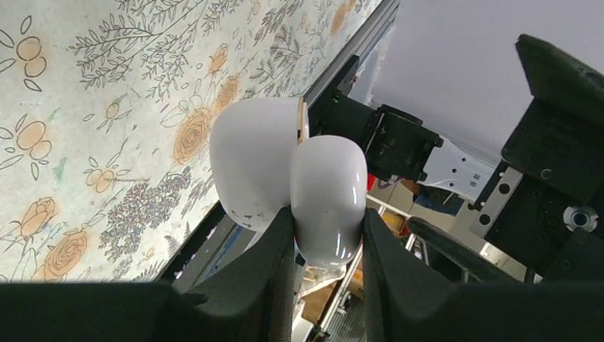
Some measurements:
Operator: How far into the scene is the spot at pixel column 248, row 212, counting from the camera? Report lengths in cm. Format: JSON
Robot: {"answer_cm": 14.8}
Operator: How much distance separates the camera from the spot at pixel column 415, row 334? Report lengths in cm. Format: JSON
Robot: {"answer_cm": 5.2}
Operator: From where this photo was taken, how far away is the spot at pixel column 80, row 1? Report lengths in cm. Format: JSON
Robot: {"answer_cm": 17.6}
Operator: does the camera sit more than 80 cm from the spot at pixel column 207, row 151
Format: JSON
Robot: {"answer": false}
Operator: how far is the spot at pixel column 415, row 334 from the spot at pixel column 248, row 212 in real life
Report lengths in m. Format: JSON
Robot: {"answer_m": 0.101}
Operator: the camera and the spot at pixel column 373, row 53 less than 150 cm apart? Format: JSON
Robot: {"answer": true}
